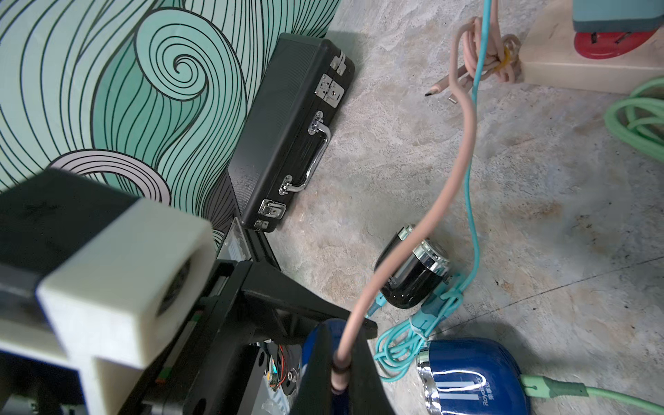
> Does the glossy blue chrome-headed shaver @ x=474, y=377 sit beyond the 7 cm mark from the camera? Return a boolean.
True
> Tell me whether pixel x=457, y=238 is closer to the camera than pixel x=546, y=331. Return a boolean.
False
> Where along the depth axis is pixel x=95, y=24, counting from the camera? Use a full sentence.
In this image, the depth of pixel x=95, y=24 is roughly 33.2 cm.
> what is distance of pixel x=477, y=240 to the camera
Tell me briefly.
Pixel x=477, y=240 is at a depth of 20.1 cm.
> Under 21 cm from the camera, pixel x=144, y=163? Return a boolean.
False
